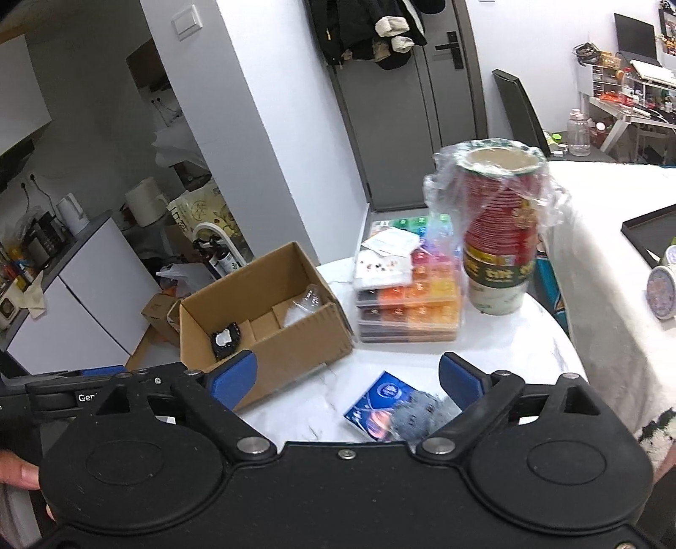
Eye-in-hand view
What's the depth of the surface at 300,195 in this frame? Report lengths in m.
~1.036 m
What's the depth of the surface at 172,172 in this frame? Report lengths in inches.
~71.5 in
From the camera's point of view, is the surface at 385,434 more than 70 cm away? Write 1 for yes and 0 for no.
0
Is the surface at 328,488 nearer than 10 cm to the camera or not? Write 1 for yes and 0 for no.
1
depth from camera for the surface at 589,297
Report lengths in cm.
~72.2 cm
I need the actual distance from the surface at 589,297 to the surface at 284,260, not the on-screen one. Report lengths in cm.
~84.4 cm
